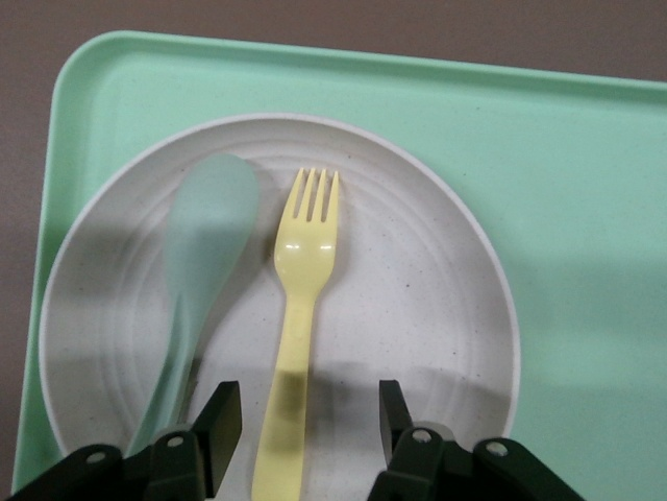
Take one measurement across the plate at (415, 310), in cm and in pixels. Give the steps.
Real span ≈ 19.0 cm
Edges: (43, 306), (513, 306)
Span in pixels = 513 - 43 = 470 px
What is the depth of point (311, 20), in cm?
19.1
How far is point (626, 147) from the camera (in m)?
0.177
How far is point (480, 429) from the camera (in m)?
0.166
